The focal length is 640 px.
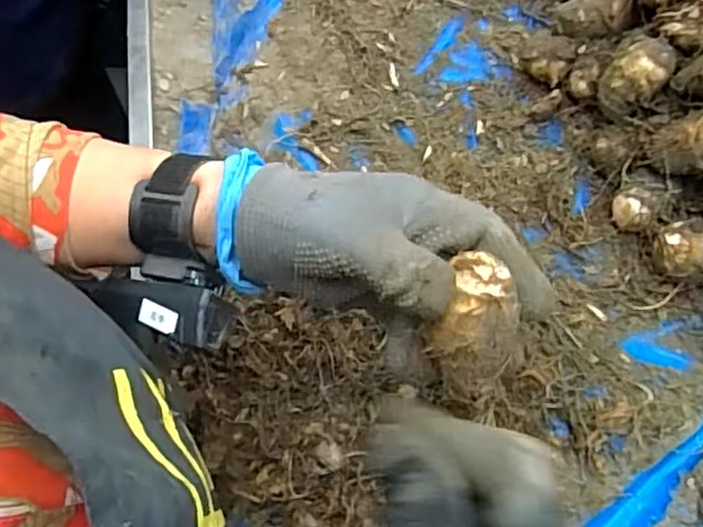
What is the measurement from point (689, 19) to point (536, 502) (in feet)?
1.24

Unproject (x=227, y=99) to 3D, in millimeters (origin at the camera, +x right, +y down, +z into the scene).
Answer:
(-109, -144, 560)

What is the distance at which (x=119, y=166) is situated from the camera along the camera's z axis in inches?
12.73

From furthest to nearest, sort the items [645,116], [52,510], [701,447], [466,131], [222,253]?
[466,131]
[645,116]
[701,447]
[222,253]
[52,510]

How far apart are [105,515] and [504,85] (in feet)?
1.57

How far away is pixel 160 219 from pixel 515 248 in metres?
0.17

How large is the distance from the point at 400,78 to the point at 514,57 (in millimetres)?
102

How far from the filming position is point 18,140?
0.33 metres

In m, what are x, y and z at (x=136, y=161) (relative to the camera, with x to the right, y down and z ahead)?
(-0.111, -0.052, 0.327)

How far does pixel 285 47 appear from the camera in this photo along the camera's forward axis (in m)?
0.58

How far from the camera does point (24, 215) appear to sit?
323 mm

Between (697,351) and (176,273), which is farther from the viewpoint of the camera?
(697,351)

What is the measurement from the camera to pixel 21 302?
235 mm

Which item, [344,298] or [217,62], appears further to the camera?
[217,62]

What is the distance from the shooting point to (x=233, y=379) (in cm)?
42.7

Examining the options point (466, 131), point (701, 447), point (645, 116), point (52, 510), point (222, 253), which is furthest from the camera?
point (466, 131)

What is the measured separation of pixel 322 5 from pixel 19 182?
0.36 metres

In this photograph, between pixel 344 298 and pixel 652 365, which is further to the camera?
pixel 652 365

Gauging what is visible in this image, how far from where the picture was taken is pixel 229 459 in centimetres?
41.8

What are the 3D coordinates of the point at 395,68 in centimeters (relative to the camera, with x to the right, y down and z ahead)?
(3.8, -17.0, 55.8)

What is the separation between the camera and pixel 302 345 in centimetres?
42.7

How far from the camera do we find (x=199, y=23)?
0.60 metres

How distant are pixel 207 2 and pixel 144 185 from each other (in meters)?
0.36
